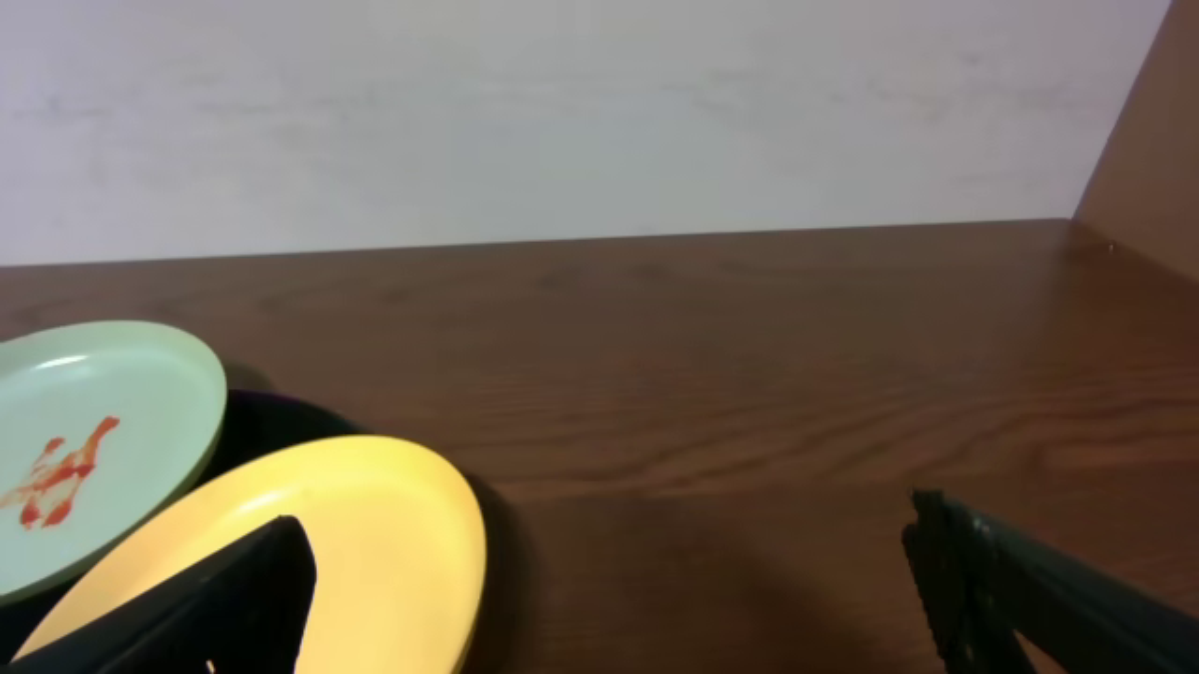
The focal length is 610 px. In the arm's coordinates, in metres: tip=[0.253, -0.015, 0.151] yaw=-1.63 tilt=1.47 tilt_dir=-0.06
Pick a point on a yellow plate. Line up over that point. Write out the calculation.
Yellow plate: at (381, 502)
Where the gripper would land: below the picture
Error right in the picture: about -0.105 m
Error up in the picture: about 0.144 m
Picture right, in the arm's axes = (cos(yaw), sin(yaw)) = (cos(-1.63), sin(-1.63)) = (-0.059, -0.998)
Picture up, in the arm's axes = (-sin(yaw), cos(yaw)) = (0.998, -0.059)
Move = error right * picture right + error up * picture up = -0.105 * (-0.059, -0.998) + 0.144 * (0.998, -0.059) = (0.150, 0.096) m
New position = tip + move = (0.253, -0.015) + (0.150, 0.096) = (0.403, 0.081) m
Distance to move = sqrt(0.150^2 + 0.096^2) = 0.178 m
Lined up before moving (within 0.02 m)? 0.178 >= 0.02, so no
